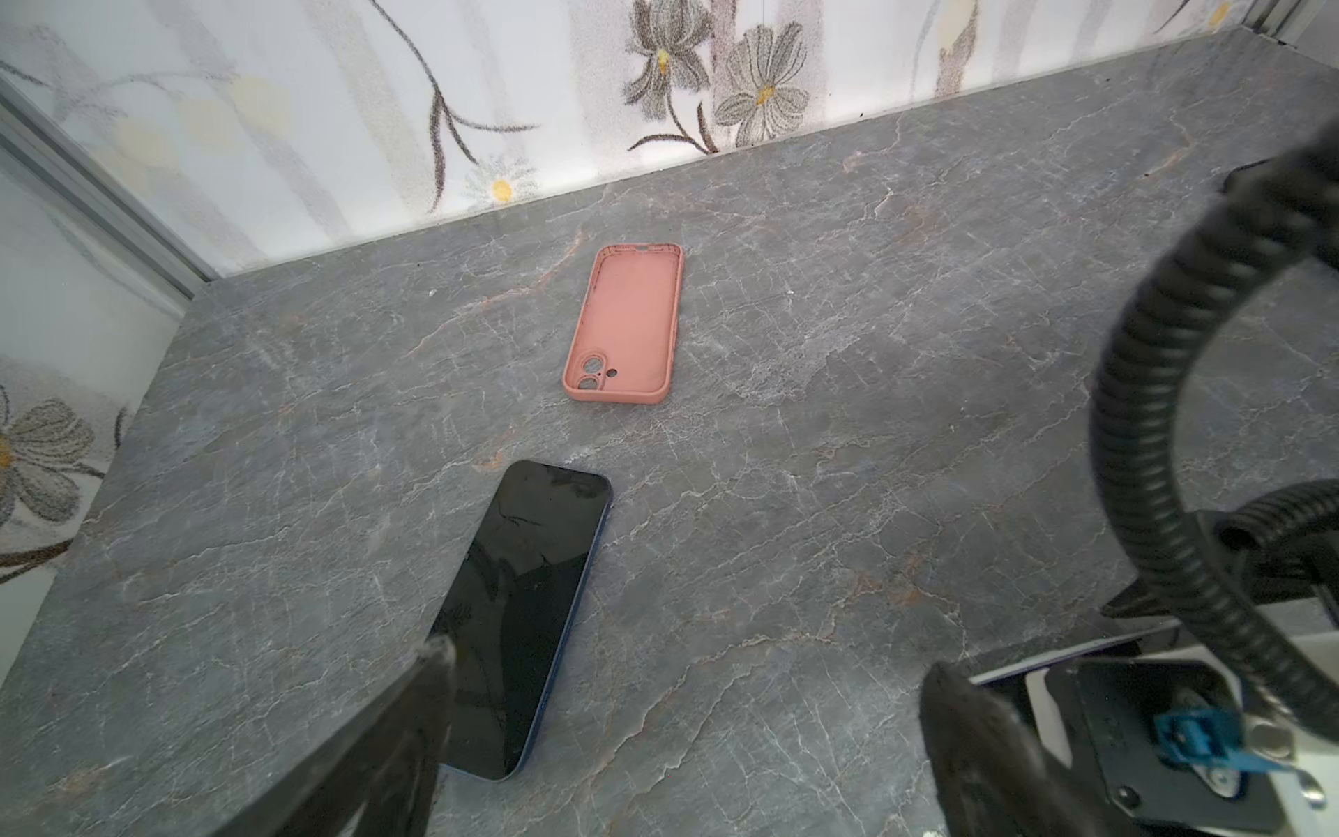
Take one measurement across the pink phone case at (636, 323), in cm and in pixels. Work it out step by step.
Physical span: about 7.7 cm
Edges: (580, 316), (676, 328)
Span in the image = sqrt((676 - 580)^2 + (328 - 316)^2) = 97 px
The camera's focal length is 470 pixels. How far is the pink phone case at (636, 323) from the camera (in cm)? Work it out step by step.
Distance from the camera = focal length * physical span / span in the image = 470 * 7.7 / 97 = 37.3 cm
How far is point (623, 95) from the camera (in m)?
0.455
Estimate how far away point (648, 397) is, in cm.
31.5
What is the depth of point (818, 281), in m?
0.365
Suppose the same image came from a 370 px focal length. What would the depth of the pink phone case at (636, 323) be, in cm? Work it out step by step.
Distance from the camera = focal length * physical span / span in the image = 370 * 7.7 / 97 = 29.4 cm
